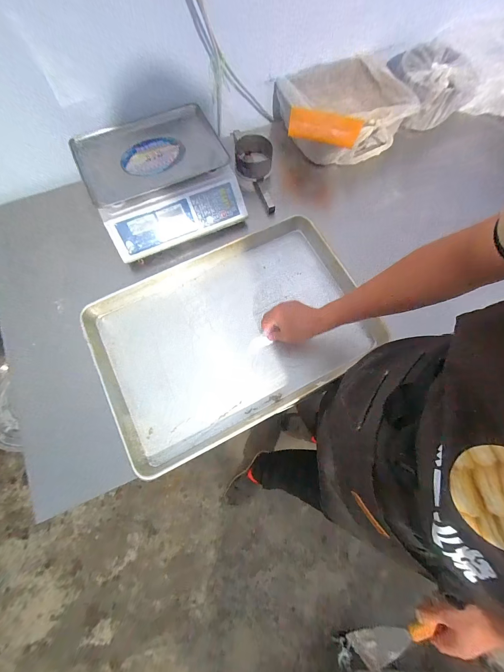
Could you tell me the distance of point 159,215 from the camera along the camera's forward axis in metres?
0.650

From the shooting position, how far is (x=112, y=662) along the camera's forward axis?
41.91 inches

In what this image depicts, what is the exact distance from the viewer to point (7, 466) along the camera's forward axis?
4.148 ft

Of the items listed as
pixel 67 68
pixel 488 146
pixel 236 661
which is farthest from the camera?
pixel 236 661

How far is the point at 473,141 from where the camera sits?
2.833 feet

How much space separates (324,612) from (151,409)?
1.283m

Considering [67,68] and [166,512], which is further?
[166,512]

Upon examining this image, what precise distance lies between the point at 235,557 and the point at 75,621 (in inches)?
26.55

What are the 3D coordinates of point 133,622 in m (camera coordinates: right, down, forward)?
(-0.482, 1.163, 1.100)

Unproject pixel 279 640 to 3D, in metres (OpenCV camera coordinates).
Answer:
(0.112, 1.224, 1.090)

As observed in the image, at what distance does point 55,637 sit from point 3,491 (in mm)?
627

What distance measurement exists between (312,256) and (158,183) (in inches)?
16.29

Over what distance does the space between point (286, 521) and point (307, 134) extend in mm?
1429

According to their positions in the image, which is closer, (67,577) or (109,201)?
(109,201)

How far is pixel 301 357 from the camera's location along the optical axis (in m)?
0.643

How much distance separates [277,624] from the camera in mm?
1118

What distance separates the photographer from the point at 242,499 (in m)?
1.236

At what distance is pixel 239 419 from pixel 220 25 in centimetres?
86.4

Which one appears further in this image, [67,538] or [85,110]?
[67,538]

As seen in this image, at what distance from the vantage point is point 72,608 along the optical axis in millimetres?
1105

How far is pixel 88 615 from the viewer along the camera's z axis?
43.34 inches

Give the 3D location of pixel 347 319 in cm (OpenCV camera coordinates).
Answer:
(18.1, -3.2, 51.3)

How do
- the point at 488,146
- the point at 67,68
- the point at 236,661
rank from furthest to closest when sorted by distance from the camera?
the point at 236,661
the point at 488,146
the point at 67,68
